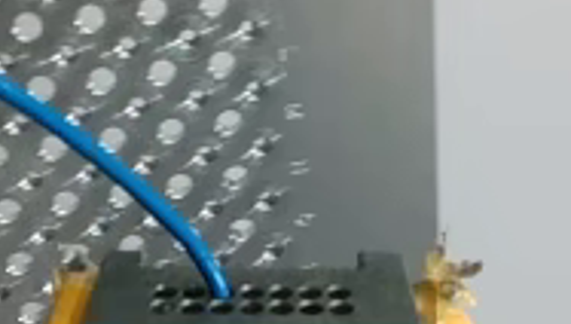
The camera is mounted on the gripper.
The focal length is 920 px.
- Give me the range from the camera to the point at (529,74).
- ~420 millimetres.
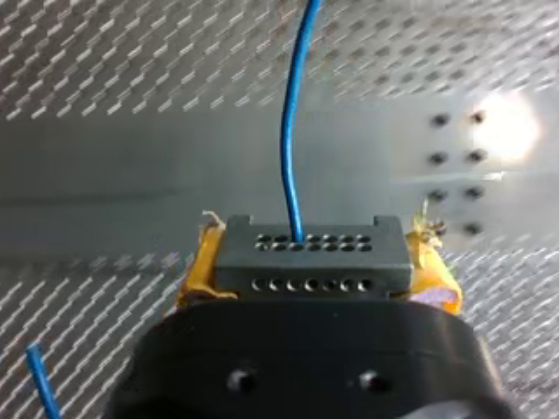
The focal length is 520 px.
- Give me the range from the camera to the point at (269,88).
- ~441 millimetres.
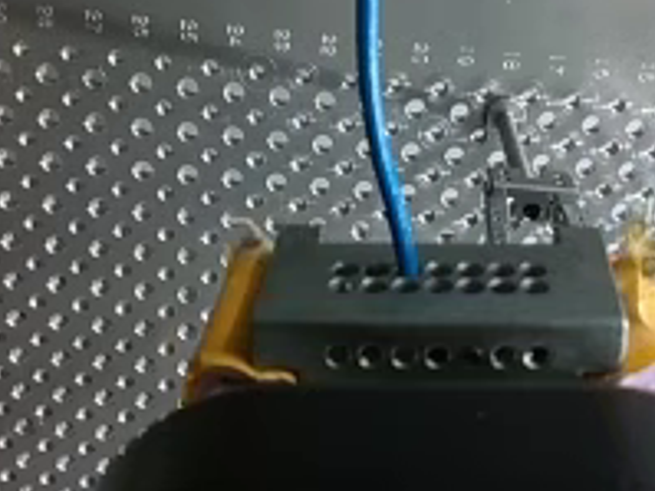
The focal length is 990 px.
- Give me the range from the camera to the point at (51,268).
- ~510 millimetres.
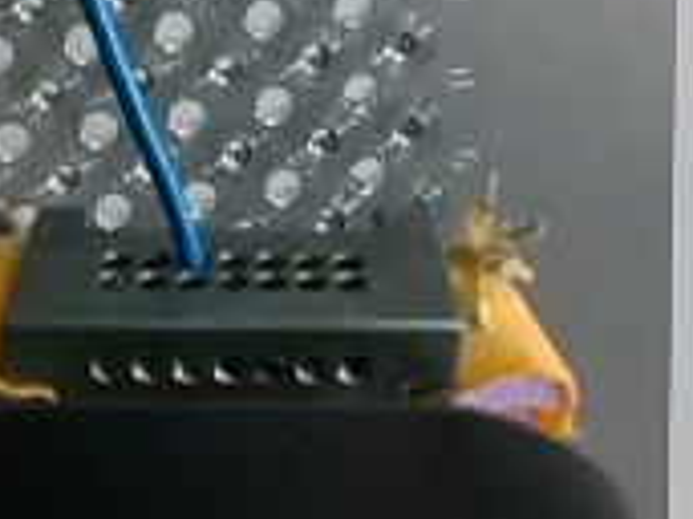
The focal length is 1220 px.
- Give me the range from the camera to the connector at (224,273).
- ~116 millimetres.
